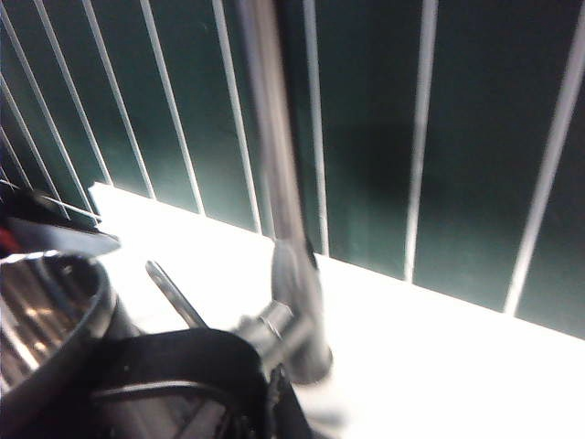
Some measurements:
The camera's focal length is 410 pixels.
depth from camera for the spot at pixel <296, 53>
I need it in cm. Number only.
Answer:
28.8
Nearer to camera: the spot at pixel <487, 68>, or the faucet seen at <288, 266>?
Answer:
spot at pixel <487, 68>
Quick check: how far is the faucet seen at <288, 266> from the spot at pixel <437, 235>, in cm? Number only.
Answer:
11.5
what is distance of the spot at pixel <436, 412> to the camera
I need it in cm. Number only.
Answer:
32.0
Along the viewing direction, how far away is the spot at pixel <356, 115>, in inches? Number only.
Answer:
11.4
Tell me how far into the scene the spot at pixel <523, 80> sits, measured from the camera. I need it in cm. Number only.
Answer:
22.5
